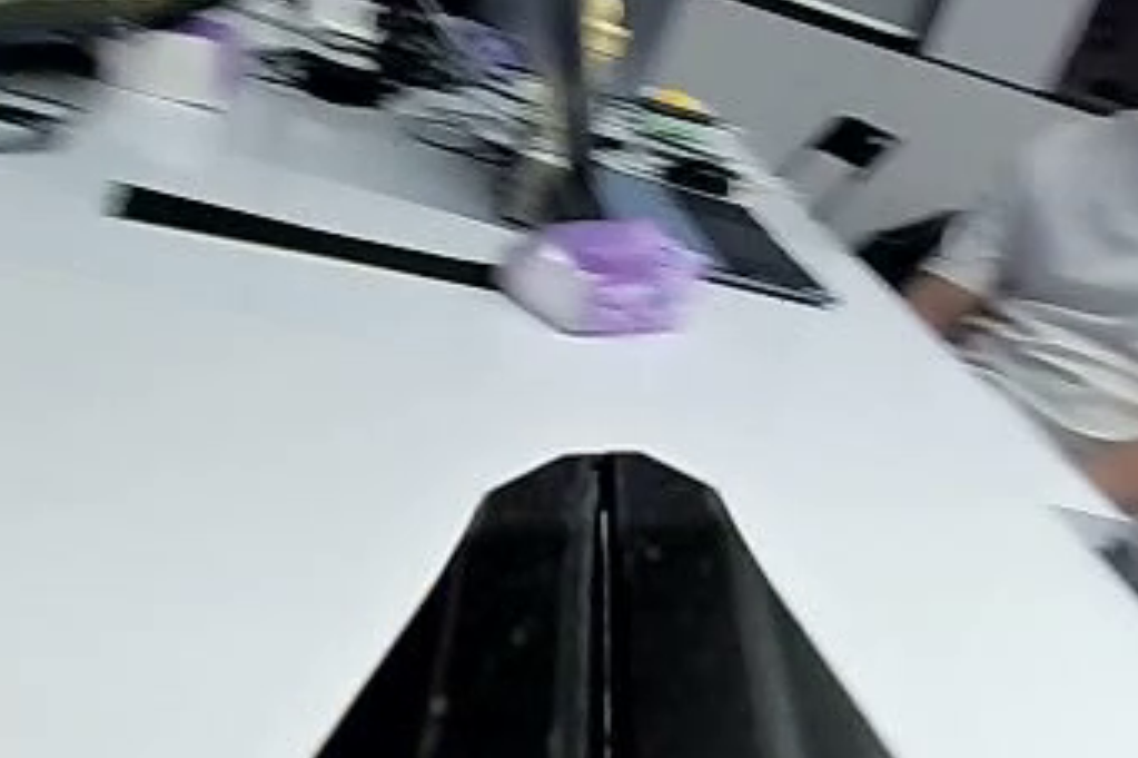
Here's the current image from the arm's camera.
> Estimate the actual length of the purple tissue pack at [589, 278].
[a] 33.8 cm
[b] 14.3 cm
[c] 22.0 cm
b
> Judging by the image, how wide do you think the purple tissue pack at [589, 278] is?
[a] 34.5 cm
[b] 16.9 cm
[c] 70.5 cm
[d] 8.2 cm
d
